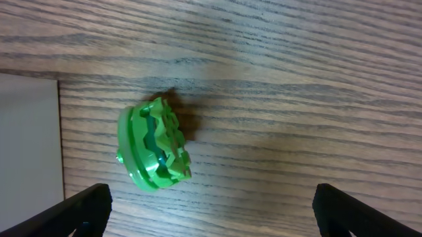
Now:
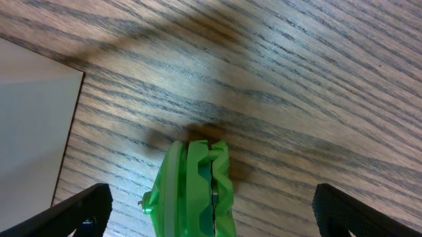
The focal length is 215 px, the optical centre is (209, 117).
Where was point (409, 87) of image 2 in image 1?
[288, 24]
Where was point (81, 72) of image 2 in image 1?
[55, 80]
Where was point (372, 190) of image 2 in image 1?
[293, 109]
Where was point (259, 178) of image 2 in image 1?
[207, 123]
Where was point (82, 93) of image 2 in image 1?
[61, 96]
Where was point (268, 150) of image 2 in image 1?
[206, 100]
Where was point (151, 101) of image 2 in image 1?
[111, 88]
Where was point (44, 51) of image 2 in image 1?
[25, 73]
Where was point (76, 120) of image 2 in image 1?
[62, 118]
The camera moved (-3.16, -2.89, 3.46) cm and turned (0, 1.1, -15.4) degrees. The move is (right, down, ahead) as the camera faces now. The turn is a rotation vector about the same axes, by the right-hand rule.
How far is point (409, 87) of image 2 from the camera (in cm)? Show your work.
Same point in image 1: (288, 24)
Lens distortion: small
Without the rotation = (288, 24) rotated by (0, -1.1, 15.4) degrees = (305, 48)
Shift in x = 305 - 409 = -104 px
Pixels from centre = 305 - 209 = 96 px
Depth = (focal length * move right - pixels from centre * move ahead) / shift = (215 * (-3.16) - 96 * 3.46) / (-104) = (-679.4 - 332.16) / (-104) = -1011.56 / (-104) = 9.7 cm
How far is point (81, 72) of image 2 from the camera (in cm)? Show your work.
Same point in image 1: (55, 80)
Lens distortion: small
Without the rotation = (55, 80) rotated by (0, -1.1, 15.4) degrees = (64, 39)
Shift in y = 39 - 72 = -33 px
Pixels from centre = 39 - 117 = -78 px
Depth = (focal length * move down - pixels from centre * move ahead) / shift = (215 * (-2.89) - (-78) * 3.46) / (-33) = (-621.35 - (-269.88)) / (-33) = -351.47 / (-33) = 10.7 cm
